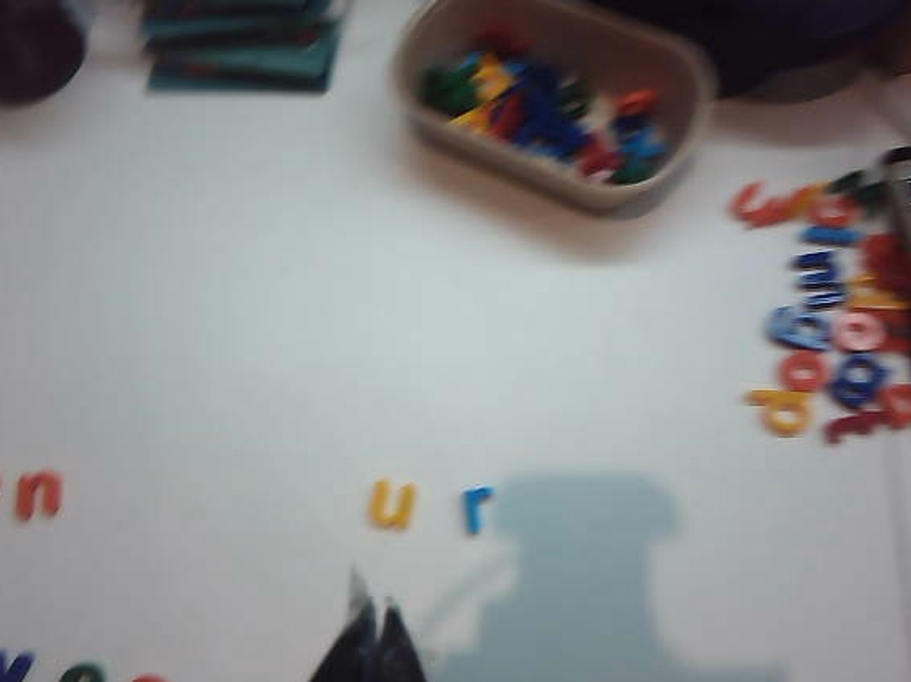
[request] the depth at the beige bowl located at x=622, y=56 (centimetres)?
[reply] Around 45.4 centimetres.
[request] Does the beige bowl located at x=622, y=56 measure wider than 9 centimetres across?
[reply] yes
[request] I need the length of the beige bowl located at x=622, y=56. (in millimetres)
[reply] close to 189 millimetres
